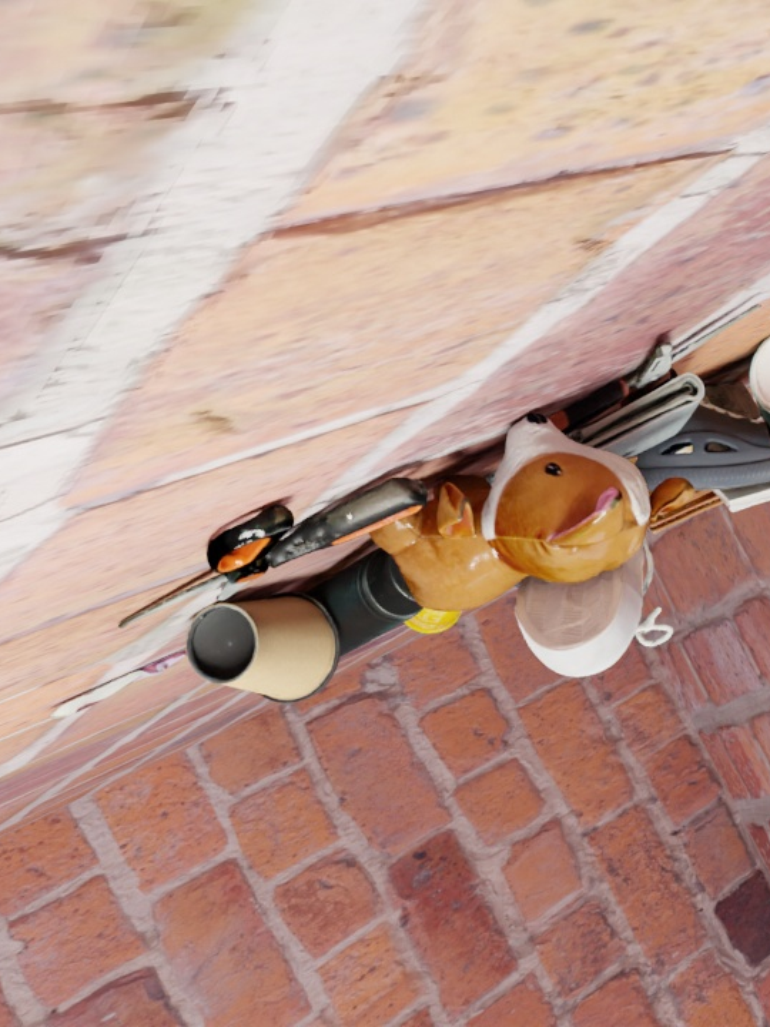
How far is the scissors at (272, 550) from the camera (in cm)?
82.2
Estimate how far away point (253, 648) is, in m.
1.002
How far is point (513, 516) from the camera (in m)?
0.816
